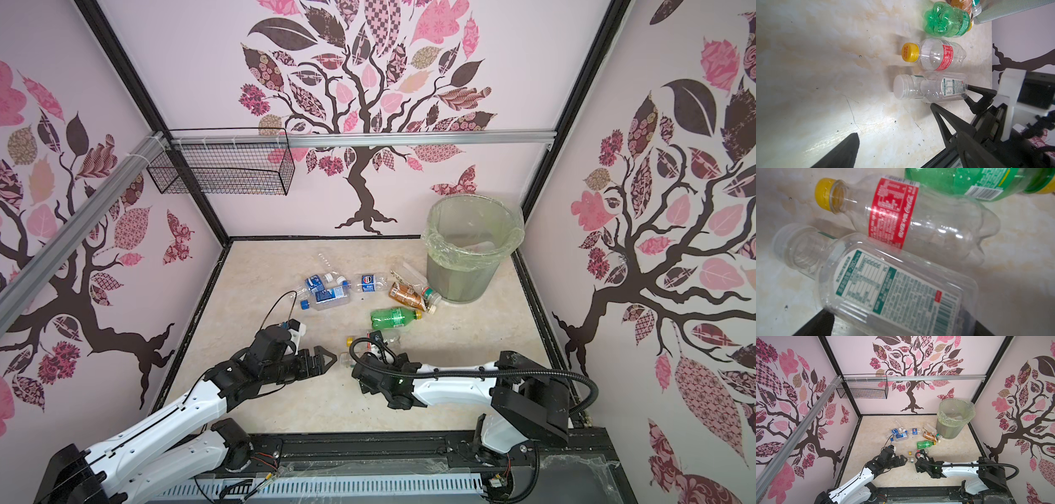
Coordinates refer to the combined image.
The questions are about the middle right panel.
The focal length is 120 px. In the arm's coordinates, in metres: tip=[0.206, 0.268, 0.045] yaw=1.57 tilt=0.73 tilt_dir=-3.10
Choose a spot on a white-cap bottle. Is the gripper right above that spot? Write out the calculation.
White-cap bottle: at (891, 289)
Going straight down, the gripper lands at: (889, 311)
Offset right in the picture ≈ 0.002 m
Offset up in the picture ≈ 0.017 m
Picture right, in the arm's axes = (cos(yaw), sin(yaw)) = (cos(1.57), sin(1.57)) = (0.001, 1.000)
Picture up, in the arm's axes = (-sin(yaw), cos(yaw)) = (-1.000, 0.001)
Move = offset right · picture right + offset up · picture up = 0.002 · (0.001, 1.000) + 0.017 · (-1.000, 0.001) = (-0.017, 0.002) m
New position = tip + move = (0.206, 0.268) + (-0.017, 0.002) = (0.189, 0.270) m
Distance to move = √((-0.017)² + 0.002²) = 0.017 m
Lined up (within 0.02 m)? 0.017 < 0.02, so yes
